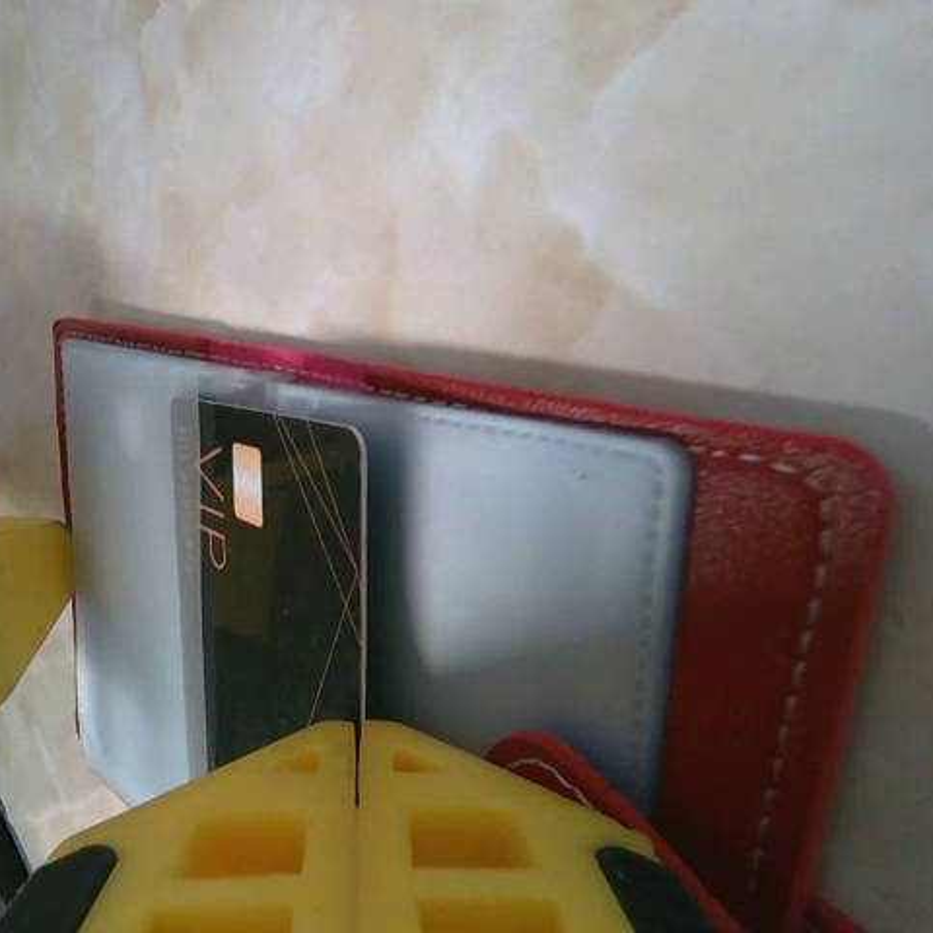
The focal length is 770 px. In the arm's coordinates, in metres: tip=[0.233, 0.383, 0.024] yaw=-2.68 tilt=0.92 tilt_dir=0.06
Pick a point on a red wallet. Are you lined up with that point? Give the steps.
Red wallet: at (790, 535)
Spot straight below the gripper: (435, 731)
Offset right in the picture ≈ 0.042 m
Offset up in the picture ≈ 0.034 m
Picture right, in the arm's axes = (cos(yaw), sin(yaw)) = (cos(-2.68), sin(-2.68)) = (-0.895, -0.445)
Picture up, in the arm's axes = (-sin(yaw), cos(yaw)) = (0.445, -0.895)
Move = offset right × picture right + offset up × picture up = 0.042 × (-0.895, -0.445) + 0.034 × (0.445, -0.895) = (-0.022, -0.049) m
Target = tip + move = (0.233, 0.383) + (-0.022, -0.049) = (0.211, 0.334) m
Distance to move = √((-0.022)² + (-0.049)²) = 0.054 m
Lined up (within 0.02 m)? 0.054 ≥ 0.02, so no
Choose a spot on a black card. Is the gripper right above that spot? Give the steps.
Black card: at (280, 477)
Spot straight below the gripper: (435, 731)
Offset right in the picture ≈ -0.019 m
Offset up in the picture ≈ 0.033 m
Picture right, in the arm's axes = (cos(yaw), sin(yaw)) = (cos(-2.68), sin(-2.68)) = (-0.895, -0.445)
Picture up, in the arm's axes = (-sin(yaw), cos(yaw)) = (0.445, -0.895)
Move = offset right × picture right + offset up × picture up = -0.019 × (-0.895, -0.445) + 0.033 × (0.445, -0.895) = (0.032, -0.021) m
Target = tip + move = (0.233, 0.383) + (0.032, -0.021) = (0.265, 0.362) m
Distance to move = √(0.032² + (-0.021)²) = 0.038 m
Lined up (within 0.02 m)? 0.038 ≥ 0.02, so no
